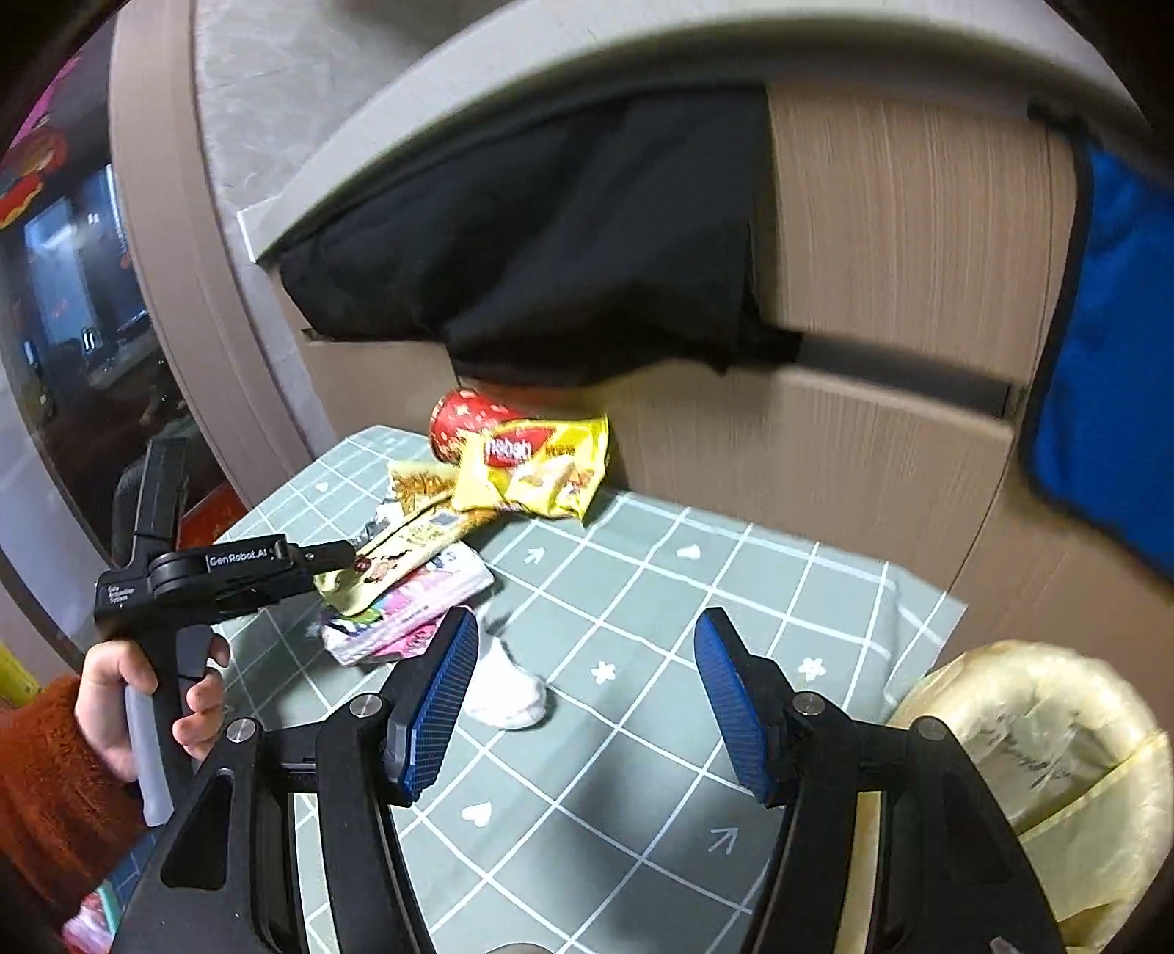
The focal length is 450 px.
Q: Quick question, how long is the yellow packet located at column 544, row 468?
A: Around 108 millimeters
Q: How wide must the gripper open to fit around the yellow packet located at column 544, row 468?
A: Around 69 millimeters
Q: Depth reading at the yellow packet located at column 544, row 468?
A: Around 328 millimeters
